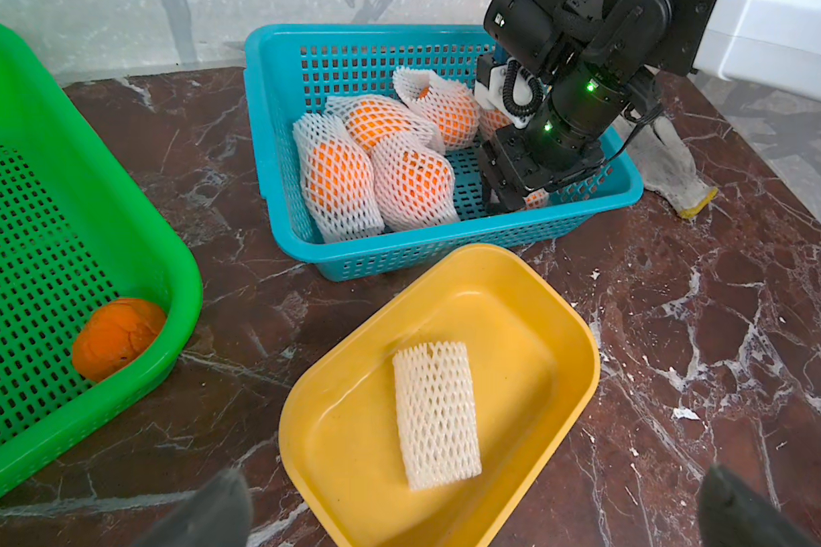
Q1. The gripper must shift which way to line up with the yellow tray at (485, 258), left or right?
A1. I'm going with right.

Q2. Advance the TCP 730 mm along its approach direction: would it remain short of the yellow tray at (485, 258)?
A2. no

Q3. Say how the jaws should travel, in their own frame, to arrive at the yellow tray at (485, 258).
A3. The gripper should go 14 mm to the right, 121 mm down and 309 mm forward.

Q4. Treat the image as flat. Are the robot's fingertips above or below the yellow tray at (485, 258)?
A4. In the image, the robot's fingertips are below the yellow tray at (485, 258).

